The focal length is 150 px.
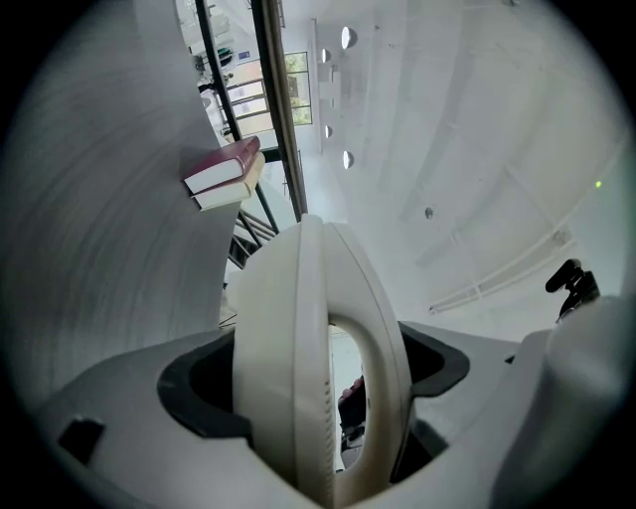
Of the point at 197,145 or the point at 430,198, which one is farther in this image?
the point at 430,198

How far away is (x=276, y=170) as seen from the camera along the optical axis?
5.770 metres

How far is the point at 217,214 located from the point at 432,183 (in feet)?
12.518

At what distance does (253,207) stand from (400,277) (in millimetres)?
3689

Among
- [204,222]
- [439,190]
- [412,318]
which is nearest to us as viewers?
[204,222]

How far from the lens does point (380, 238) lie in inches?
160.94

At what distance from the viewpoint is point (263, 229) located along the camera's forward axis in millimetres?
3032

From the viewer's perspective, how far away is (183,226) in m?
0.275

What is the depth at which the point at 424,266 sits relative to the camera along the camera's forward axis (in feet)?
11.050

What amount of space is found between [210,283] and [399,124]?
4.882 m

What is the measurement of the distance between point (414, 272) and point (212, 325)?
13.843ft

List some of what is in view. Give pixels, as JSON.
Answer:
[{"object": "handset", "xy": [297, 367]}]

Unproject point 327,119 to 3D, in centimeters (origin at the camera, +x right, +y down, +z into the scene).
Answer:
(37.9, -594.2, 543.9)

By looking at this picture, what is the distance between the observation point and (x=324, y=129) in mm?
5834

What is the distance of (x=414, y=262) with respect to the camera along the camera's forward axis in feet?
11.890

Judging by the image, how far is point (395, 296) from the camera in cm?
326.2

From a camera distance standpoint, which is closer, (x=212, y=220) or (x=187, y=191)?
(x=187, y=191)

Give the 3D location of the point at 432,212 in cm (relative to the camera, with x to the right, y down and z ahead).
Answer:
(182.6, -64.2, 203.4)
